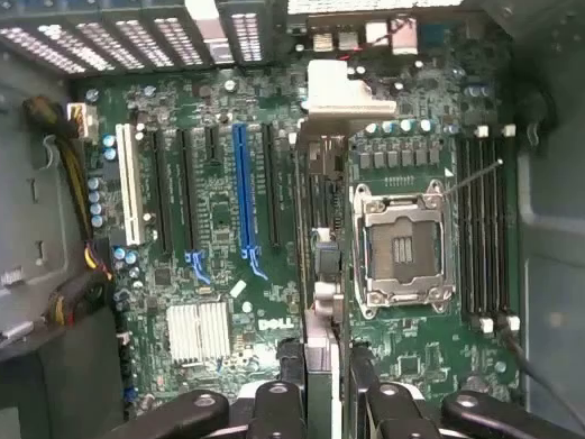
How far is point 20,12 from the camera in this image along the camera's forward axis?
21.4 centimetres

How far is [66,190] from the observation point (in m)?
0.308

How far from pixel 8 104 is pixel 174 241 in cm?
13.5

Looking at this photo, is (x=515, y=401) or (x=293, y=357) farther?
(x=515, y=401)

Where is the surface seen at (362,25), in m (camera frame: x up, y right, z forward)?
(0.133, 0.048, 0.304)

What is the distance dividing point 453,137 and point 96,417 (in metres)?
0.311

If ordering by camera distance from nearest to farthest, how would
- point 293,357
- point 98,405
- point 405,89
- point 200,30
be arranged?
1. point 293,357
2. point 200,30
3. point 98,405
4. point 405,89

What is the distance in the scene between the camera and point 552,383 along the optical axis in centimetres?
30.4

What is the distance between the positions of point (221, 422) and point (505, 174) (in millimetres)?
304

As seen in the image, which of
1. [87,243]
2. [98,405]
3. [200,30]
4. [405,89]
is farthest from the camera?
[405,89]

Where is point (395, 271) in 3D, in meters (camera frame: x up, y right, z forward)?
(-0.039, 0.078, 0.332)

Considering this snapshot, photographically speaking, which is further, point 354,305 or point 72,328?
point 354,305

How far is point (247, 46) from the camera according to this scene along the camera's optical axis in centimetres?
28.3

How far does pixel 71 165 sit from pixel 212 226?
10.5 cm

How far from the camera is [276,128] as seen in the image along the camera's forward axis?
327 mm

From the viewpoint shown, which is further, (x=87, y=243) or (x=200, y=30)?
(x=87, y=243)

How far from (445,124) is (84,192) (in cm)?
26.9

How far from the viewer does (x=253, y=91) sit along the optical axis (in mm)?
326

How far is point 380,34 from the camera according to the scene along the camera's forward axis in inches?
11.72

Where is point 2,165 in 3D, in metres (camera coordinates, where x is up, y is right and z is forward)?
(0.030, -0.158, 0.242)

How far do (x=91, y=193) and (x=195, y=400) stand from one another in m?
0.259

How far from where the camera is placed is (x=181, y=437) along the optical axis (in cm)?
8.9

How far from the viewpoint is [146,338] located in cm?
33.3
